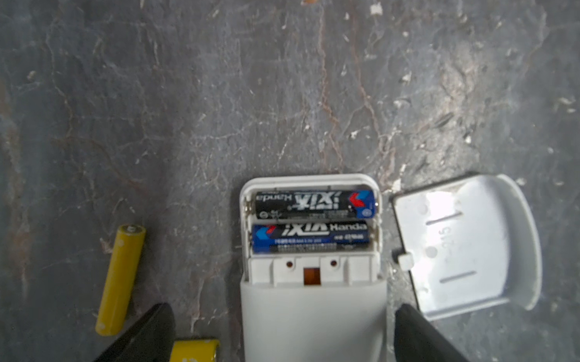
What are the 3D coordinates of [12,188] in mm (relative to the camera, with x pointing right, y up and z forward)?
(-122, -3, 110)

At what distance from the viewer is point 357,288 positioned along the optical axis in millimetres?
93

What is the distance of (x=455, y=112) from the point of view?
10.2 cm

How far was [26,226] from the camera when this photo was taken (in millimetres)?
112

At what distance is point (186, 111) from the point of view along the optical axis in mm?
105

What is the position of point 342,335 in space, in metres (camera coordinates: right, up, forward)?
(0.019, -0.051, 0.095)

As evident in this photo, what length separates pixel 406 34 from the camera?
0.326 feet

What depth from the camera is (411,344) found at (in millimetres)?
86

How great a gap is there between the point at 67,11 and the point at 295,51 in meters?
0.095

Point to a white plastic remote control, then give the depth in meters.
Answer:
(314, 333), 0.095 meters

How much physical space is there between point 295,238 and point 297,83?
5.6cm

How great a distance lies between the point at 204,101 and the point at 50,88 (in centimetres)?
6.7

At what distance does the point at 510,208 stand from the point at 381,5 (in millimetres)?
88

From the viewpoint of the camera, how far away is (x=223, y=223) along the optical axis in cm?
10.9

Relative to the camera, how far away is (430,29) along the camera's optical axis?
99mm
